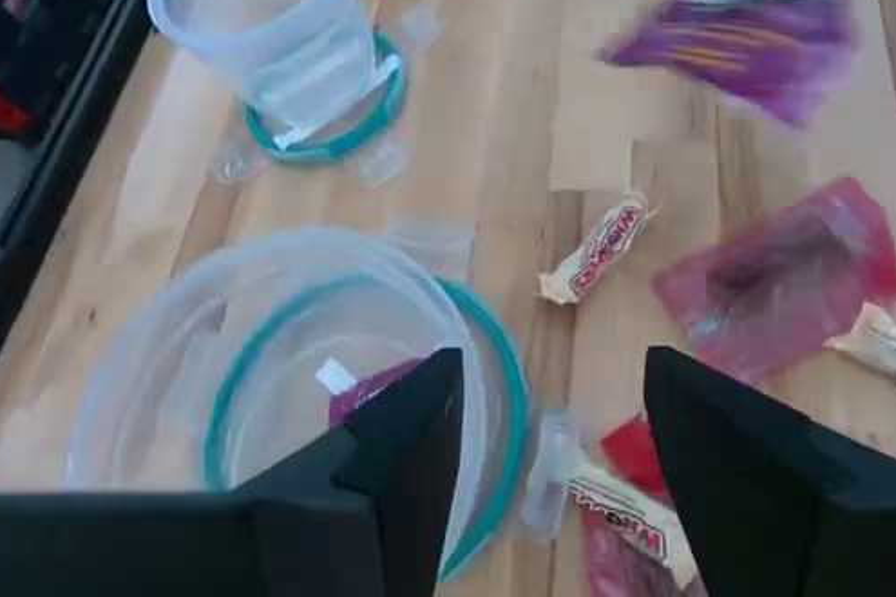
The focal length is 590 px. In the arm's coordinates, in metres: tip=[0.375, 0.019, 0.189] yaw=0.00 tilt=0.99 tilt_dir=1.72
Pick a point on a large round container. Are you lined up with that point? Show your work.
Large round container: at (162, 400)
Where the gripper would land, going straight down: (619, 551)
Gap right in the image ≈ -0.239 m
Gap up in the image ≈ 0.081 m
Image right, in the arm's axes = (cos(yaw), sin(yaw)) = (cos(0.00), sin(0.00)) = (1.000, 0.000)
Image up, in the arm's axes = (-sin(yaw), cos(yaw)) = (0.000, 1.000)
Move = gap right × image right + gap up × image up = -0.239 × (1.000, 0.000) + 0.081 × (0.000, 1.000) = (-0.239, 0.081) m
Goal = tip + move = (0.375, 0.019) + (-0.239, 0.081) = (0.136, 0.100) m
Distance to move = √((-0.239)² + 0.081²) = 0.252 m
Lined up (within 0.02 m)? 0.252 ≥ 0.02, so no
